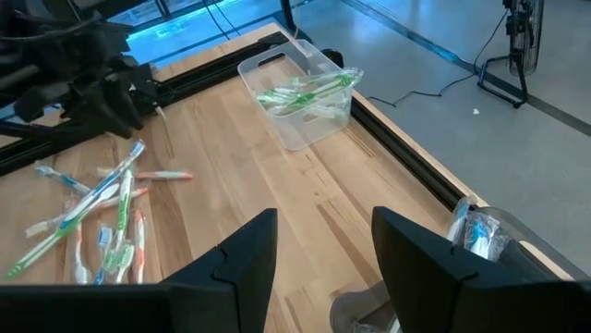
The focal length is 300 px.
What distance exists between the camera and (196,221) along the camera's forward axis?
433mm

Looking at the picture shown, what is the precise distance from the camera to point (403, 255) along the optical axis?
0.080 meters

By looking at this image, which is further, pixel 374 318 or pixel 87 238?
pixel 87 238

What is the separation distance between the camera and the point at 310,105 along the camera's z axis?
1.577 ft

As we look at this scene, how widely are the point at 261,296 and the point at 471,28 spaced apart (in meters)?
2.626

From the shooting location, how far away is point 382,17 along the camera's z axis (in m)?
2.502

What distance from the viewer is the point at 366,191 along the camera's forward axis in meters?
0.416

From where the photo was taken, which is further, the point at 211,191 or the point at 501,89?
the point at 501,89

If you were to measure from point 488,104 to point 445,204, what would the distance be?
1.561 meters

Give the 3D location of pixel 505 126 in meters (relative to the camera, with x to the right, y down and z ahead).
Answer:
(1.047, -0.207, 1.513)

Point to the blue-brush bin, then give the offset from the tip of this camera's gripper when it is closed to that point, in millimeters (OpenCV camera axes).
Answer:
(480, 235), offset (150, 43, 155)

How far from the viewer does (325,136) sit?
0.496m

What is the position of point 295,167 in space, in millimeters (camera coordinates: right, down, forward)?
(-10, 2, 465)

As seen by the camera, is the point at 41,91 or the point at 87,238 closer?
the point at 41,91

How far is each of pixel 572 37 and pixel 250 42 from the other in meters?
2.229

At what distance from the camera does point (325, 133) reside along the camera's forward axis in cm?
49.4

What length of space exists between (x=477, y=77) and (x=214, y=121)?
1798 millimetres

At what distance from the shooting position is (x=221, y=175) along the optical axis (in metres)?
0.483
